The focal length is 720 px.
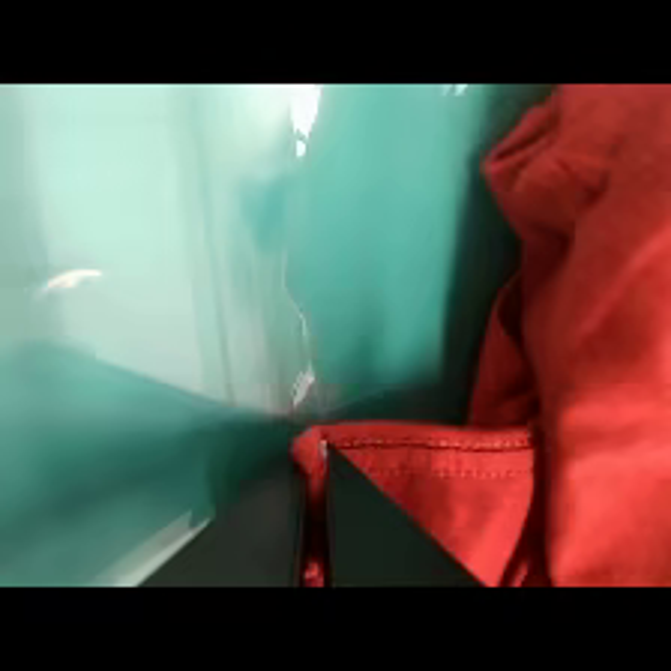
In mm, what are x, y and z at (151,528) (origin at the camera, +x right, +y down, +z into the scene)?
(-30, 33, 132)

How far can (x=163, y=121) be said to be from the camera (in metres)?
0.111

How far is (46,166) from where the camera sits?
0.340ft

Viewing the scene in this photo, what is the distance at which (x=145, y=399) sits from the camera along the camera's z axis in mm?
124

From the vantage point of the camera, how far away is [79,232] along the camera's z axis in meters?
0.109

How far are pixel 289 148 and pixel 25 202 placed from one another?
0.045m

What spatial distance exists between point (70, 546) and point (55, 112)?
72 mm

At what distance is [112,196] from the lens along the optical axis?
0.110 meters

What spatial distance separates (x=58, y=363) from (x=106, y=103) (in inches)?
1.60

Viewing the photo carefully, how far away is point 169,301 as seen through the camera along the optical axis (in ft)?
0.397

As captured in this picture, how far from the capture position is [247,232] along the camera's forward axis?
125 mm

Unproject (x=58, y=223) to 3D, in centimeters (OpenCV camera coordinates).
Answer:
(-3.7, -1.8, 10.6)

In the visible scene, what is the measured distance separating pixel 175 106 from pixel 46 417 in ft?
0.175

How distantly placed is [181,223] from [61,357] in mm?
29

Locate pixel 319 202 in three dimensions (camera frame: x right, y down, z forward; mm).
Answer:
(1, -26, 131)

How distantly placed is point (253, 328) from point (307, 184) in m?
0.028

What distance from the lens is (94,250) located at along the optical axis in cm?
11.1

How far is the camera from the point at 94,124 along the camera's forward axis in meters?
0.106
